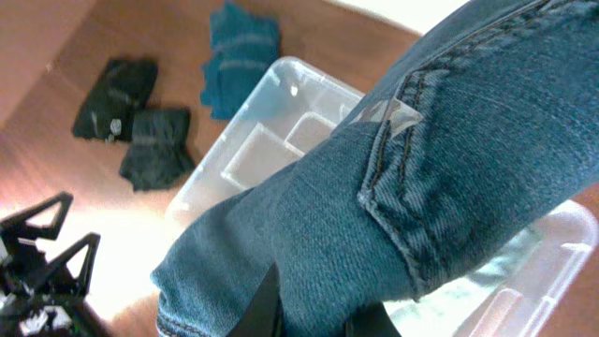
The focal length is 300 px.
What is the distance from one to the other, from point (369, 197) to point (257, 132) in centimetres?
38.4

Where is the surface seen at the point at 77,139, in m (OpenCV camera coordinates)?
(-0.489, -0.063, 0.669)

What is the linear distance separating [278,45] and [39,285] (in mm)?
495

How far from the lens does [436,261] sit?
2.93 inches

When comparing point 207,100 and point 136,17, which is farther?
point 136,17

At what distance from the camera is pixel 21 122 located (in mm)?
736

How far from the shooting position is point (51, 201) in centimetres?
41.0

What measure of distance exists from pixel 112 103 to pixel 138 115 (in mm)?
55

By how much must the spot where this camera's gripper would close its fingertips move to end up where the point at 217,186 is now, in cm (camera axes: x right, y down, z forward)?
(-11.5, -0.7, 34.9)

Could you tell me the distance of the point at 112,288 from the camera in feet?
1.779

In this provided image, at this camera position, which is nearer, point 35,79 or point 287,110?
point 287,110

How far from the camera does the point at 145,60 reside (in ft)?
2.110

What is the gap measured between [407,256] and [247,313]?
0.127ft

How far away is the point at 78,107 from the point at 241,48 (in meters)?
0.446

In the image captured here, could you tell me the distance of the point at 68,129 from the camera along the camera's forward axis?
683 millimetres

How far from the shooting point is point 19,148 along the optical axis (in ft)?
2.338

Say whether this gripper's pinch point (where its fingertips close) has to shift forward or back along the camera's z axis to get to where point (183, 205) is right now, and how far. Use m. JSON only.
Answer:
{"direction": "forward", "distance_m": 0.314}

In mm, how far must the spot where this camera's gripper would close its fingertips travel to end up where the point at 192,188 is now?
342

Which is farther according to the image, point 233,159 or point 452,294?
point 233,159

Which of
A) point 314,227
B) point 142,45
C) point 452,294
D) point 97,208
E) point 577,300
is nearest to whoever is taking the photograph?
point 314,227

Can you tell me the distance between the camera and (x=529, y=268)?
310mm

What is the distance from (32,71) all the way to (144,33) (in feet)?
1.061

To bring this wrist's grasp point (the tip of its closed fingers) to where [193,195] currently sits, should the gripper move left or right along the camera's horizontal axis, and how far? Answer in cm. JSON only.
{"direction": "left", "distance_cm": 14.1}

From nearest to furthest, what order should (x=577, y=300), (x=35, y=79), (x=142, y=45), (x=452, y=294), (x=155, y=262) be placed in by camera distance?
(x=452, y=294) < (x=577, y=300) < (x=155, y=262) < (x=142, y=45) < (x=35, y=79)

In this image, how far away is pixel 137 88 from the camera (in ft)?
2.026

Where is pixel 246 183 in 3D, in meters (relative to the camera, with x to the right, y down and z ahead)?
(-0.081, 0.025, 0.494)

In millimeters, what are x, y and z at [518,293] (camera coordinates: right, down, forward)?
(221, 126, 299)
